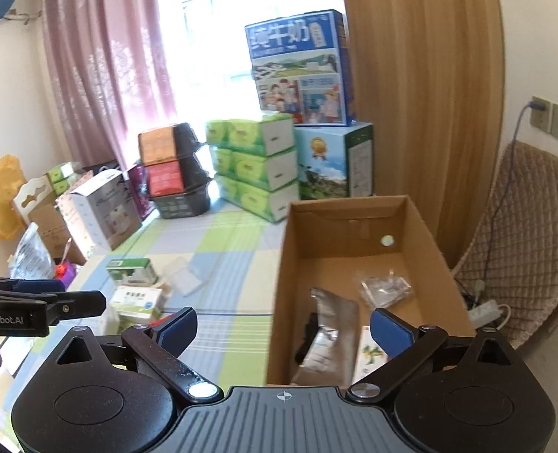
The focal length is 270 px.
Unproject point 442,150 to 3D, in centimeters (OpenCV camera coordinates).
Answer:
(48.9, -23.6, 71.0)

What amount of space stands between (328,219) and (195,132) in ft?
1.421

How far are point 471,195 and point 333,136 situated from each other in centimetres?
58.4

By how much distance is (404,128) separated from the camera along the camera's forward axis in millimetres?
688

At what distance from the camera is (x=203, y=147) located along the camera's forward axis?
2.387 ft

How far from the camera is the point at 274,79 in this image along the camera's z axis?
1.955ft

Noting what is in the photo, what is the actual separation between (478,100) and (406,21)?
1.039 ft

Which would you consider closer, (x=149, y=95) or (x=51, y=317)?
(x=51, y=317)

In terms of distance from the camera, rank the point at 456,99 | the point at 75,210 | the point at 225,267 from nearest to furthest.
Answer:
the point at 225,267 < the point at 456,99 < the point at 75,210

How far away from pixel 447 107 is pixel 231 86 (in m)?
1.364

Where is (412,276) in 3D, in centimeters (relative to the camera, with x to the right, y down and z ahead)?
(23.3, 8.5, 44.1)

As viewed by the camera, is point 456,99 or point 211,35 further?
point 211,35

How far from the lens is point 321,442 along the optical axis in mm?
39

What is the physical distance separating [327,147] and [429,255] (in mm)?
342

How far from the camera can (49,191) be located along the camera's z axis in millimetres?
1258

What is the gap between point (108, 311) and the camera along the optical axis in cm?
42.1

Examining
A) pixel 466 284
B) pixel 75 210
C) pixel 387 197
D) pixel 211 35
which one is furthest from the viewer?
pixel 211 35

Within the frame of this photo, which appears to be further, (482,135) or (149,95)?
(149,95)

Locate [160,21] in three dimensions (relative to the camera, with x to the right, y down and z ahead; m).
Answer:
(-0.671, -1.181, 1.157)

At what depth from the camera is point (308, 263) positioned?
1.754 feet

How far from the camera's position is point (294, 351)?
37.1 centimetres

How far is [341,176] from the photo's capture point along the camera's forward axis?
608 millimetres

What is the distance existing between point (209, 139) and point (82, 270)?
1.684 ft
